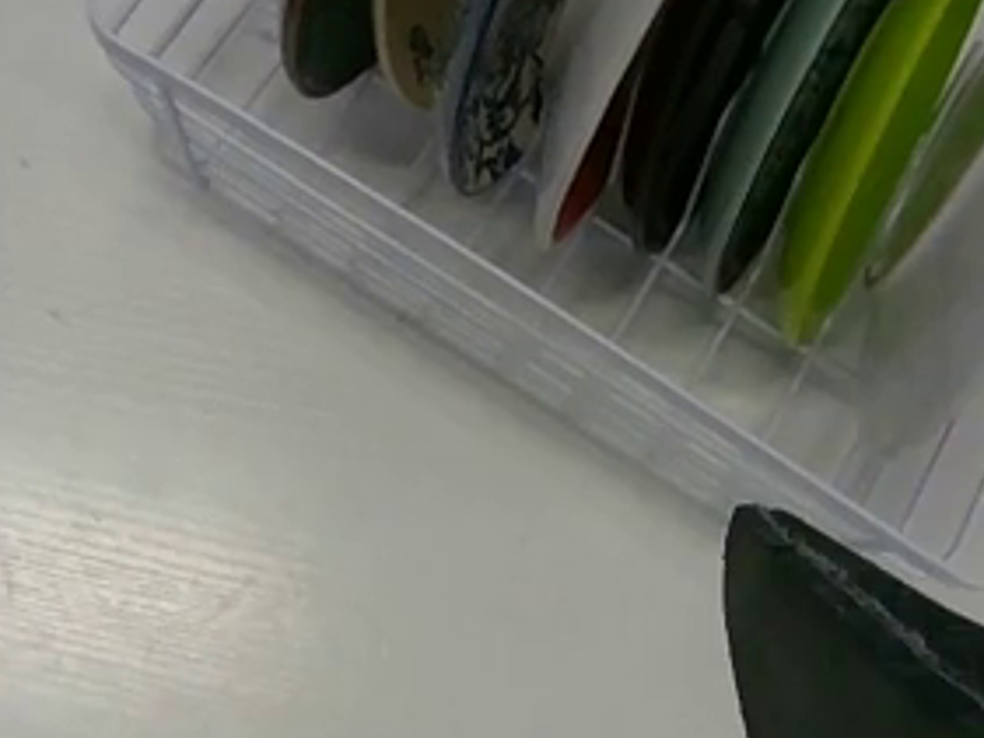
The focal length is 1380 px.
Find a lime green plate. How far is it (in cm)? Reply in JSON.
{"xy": [908, 61], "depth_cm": 37.1}
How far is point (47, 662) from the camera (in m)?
0.434
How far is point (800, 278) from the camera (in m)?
0.420
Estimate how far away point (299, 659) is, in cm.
44.7
